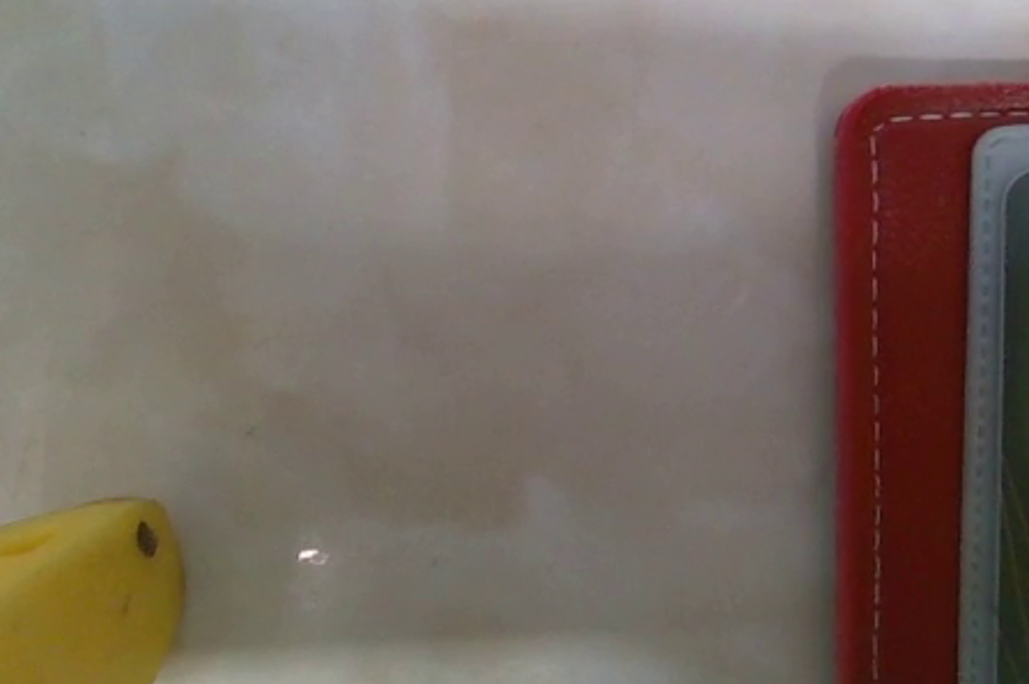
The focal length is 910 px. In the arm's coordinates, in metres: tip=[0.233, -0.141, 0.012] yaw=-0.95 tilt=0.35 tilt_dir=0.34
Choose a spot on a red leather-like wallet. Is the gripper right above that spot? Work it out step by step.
Red leather-like wallet: at (906, 138)
Going straight down, the gripper lands at: (622, 533)
Offset right in the image ≈ 0.027 m
Offset up in the image ≈ 0.043 m
Image right, in the arm's axes = (cos(yaw), sin(yaw)) = (cos(-0.95), sin(-0.95)) = (0.582, -0.813)
Image up, in the arm's axes = (-sin(yaw), cos(yaw)) = (0.813, 0.582)
Move = offset right · image right + offset up · image up = 0.027 · (0.582, -0.813) + 0.043 · (0.813, 0.582) = (0.051, 0.003) m
Target = tip + move = (0.233, -0.141) + (0.051, 0.003) = (0.284, -0.138) m
Distance to move = √(0.051² + 0.003²) = 0.051 m
Lined up (within 0.02 m)? 0.051 ≥ 0.02, so no
